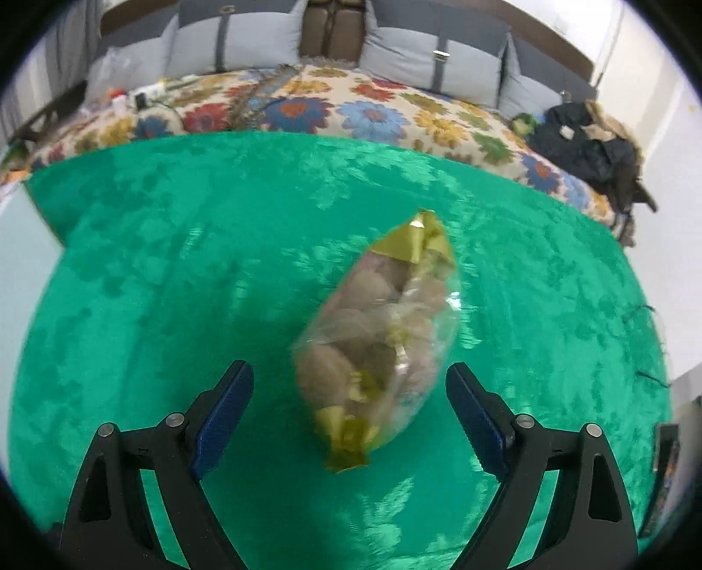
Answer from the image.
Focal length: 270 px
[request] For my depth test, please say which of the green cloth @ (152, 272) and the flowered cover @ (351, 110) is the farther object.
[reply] The flowered cover
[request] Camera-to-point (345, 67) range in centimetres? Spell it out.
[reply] Seventy-six centimetres
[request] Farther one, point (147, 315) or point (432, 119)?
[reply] Point (432, 119)
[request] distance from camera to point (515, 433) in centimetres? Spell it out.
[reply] Six centimetres
